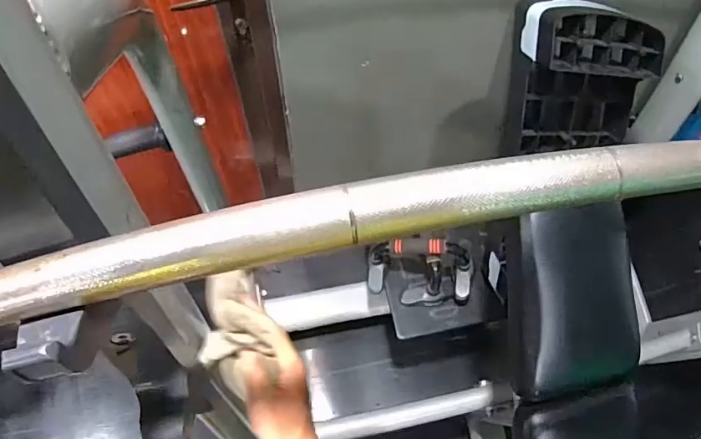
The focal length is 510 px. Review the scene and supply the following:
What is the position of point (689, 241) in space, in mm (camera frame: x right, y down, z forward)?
(1280, 6, 1622)

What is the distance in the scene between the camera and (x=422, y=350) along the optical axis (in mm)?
1385

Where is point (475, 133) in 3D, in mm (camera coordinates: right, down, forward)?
(298, -209, 1188)

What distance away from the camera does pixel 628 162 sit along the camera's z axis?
10.07 inches

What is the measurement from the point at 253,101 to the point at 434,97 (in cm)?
37.5

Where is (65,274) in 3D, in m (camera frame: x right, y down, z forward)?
(-0.135, 0.023, 0.218)

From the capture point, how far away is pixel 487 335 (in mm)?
1359

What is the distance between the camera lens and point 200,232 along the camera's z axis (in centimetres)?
22.7

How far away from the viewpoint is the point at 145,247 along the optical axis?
223mm

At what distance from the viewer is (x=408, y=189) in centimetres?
24.2

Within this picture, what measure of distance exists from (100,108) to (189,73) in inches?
8.20

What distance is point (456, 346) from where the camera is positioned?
1371 mm

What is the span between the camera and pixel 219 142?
108.1 cm

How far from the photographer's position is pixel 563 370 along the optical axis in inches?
29.52
